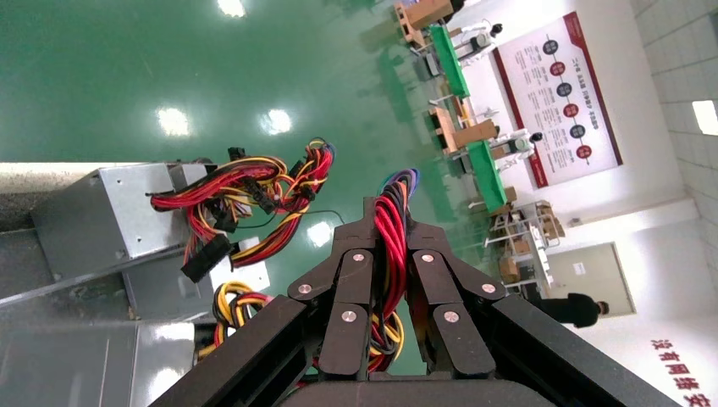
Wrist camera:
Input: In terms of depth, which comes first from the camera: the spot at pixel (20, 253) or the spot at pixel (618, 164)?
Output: the spot at pixel (20, 253)
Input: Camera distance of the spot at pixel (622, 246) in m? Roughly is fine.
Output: about 6.7 metres
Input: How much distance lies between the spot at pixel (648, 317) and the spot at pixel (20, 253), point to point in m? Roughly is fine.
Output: about 8.9 metres
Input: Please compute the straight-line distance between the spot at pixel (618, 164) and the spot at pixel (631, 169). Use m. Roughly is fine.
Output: about 0.2 metres
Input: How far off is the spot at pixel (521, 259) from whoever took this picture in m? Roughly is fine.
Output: about 6.6 metres
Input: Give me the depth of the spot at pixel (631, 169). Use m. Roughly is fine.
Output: about 6.5 metres
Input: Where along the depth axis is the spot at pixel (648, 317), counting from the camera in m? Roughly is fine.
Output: about 6.8 metres
